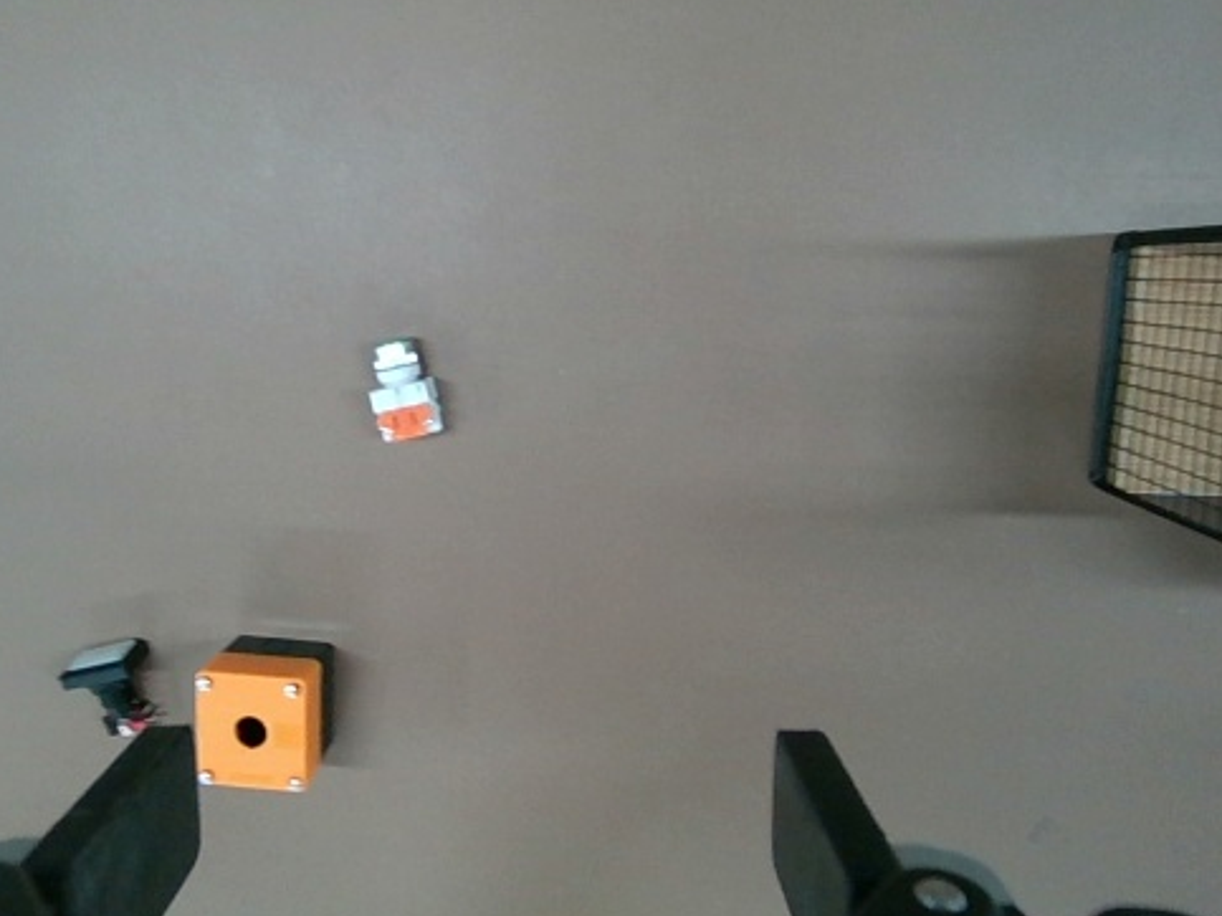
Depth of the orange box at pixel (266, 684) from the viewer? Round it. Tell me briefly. Along the camera's viewing axis, the orange box at pixel (266, 684) is 24 in out.
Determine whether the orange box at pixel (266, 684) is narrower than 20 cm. Yes
